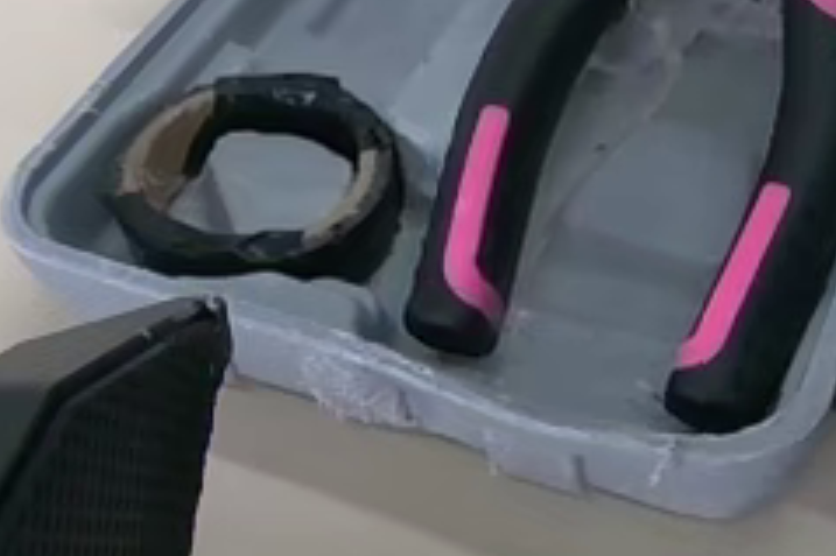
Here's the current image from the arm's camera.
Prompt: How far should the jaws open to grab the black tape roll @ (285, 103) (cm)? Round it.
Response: 4 centimeters.

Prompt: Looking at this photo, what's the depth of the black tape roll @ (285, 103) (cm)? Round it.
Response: 21 centimeters.

